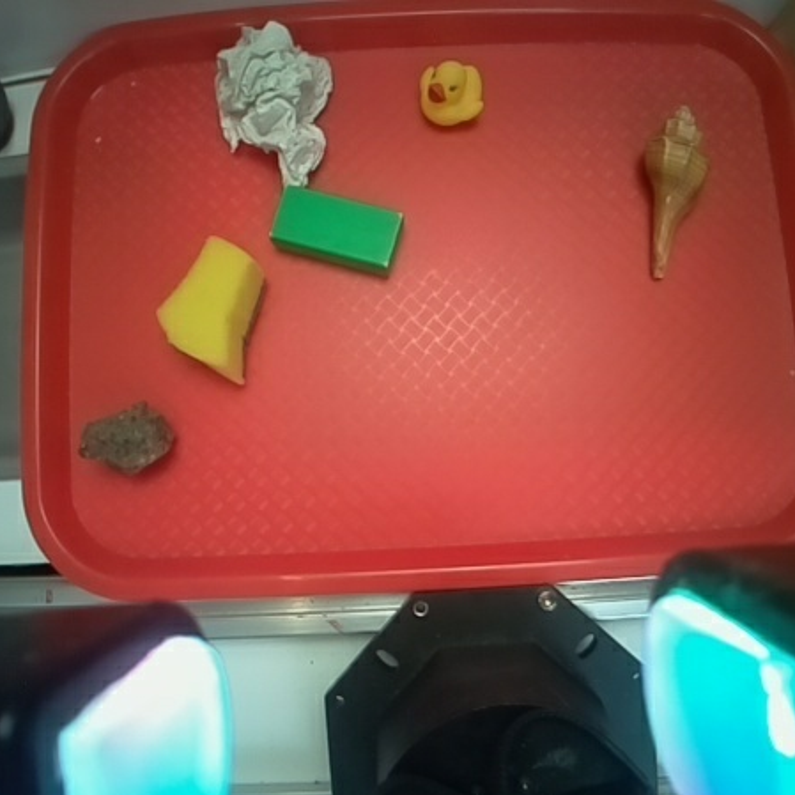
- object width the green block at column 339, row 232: 32 mm.
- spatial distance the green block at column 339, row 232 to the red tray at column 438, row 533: 157 mm.
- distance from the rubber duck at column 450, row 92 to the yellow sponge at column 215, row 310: 162 mm.
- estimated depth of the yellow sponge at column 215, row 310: 271 mm.
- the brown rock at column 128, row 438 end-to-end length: 44 mm.
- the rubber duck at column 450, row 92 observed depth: 293 mm.
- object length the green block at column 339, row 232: 62 mm.
